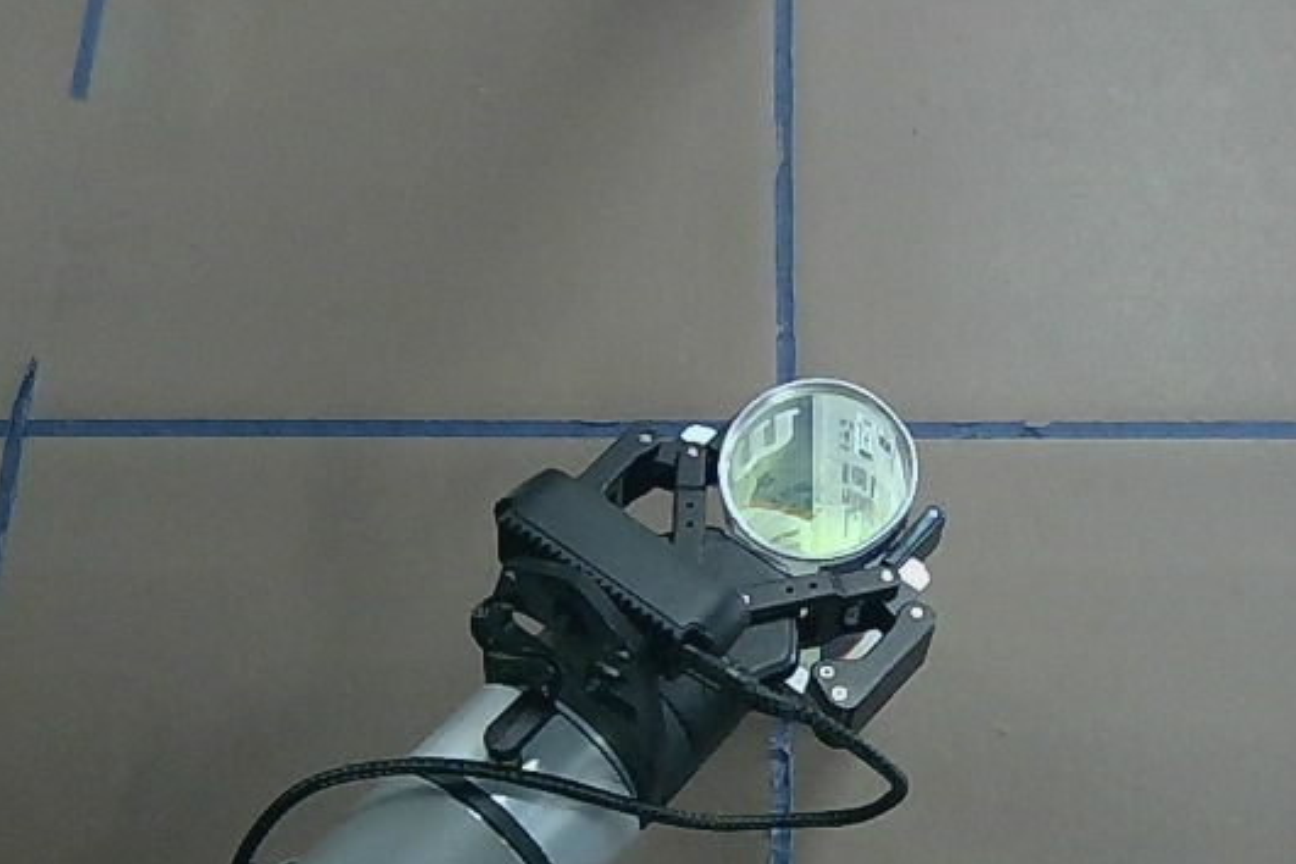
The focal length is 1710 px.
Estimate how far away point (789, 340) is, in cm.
92.1
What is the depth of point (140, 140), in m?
0.954
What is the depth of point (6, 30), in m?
0.983
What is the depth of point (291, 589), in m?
0.863
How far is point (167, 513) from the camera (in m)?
0.876
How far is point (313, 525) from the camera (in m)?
0.878
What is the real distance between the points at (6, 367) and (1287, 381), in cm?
67.7
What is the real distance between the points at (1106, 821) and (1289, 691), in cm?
11.7
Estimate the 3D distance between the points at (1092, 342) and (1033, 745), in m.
0.229
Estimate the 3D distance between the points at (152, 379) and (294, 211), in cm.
12.4
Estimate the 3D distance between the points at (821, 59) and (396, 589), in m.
0.391
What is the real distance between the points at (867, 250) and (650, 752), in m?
0.444
